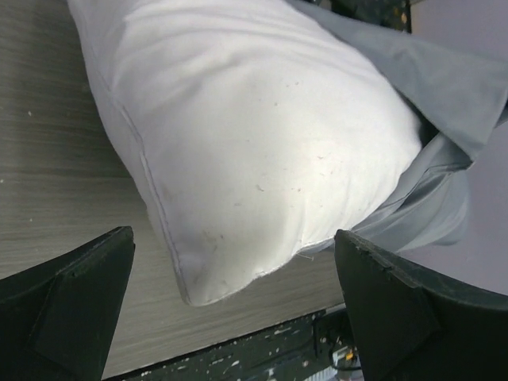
1. In this wrist-cam shot, is the pillowcase near column 443, row 87 on the left or the right side of the fingers?
right
2. How far forward along the tool axis does the pillowcase near column 443, row 87 sit relative to the gripper's fingertips (centimeters)? Just the number.
17.6
